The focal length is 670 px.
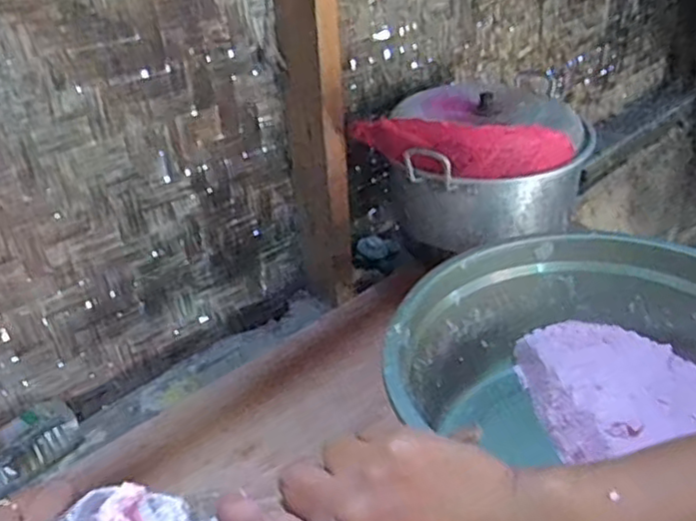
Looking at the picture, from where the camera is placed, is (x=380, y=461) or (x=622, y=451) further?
(x=622, y=451)

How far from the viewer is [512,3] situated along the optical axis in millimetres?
1300

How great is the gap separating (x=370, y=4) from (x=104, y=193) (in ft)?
1.66

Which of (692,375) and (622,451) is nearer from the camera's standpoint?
(622,451)

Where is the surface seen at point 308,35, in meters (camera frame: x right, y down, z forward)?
(-0.054, -0.303, 0.936)

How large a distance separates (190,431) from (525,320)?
457 millimetres

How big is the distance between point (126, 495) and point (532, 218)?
76.6 centimetres

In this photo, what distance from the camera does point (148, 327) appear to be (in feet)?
3.39

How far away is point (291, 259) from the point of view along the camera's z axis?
3.852 ft

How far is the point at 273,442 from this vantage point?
0.80 meters

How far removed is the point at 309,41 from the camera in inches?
36.98

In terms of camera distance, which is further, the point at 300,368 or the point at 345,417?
the point at 300,368

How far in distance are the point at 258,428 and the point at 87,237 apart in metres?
0.35

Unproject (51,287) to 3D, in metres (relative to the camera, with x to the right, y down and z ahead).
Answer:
(-0.401, 0.041, 0.911)

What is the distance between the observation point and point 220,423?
858mm

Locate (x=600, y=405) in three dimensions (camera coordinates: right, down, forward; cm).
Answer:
(27.7, 16.2, 71.6)

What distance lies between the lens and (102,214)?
924 mm

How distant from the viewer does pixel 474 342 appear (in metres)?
0.83

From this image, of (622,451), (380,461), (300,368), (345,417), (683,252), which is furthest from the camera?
(300,368)

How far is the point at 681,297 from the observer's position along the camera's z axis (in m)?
0.76

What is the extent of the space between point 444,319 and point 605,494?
49.6 cm

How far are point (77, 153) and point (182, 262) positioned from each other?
9.18 inches

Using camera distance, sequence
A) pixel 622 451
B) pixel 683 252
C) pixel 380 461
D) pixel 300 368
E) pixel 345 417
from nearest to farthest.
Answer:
pixel 380 461, pixel 622 451, pixel 683 252, pixel 345 417, pixel 300 368
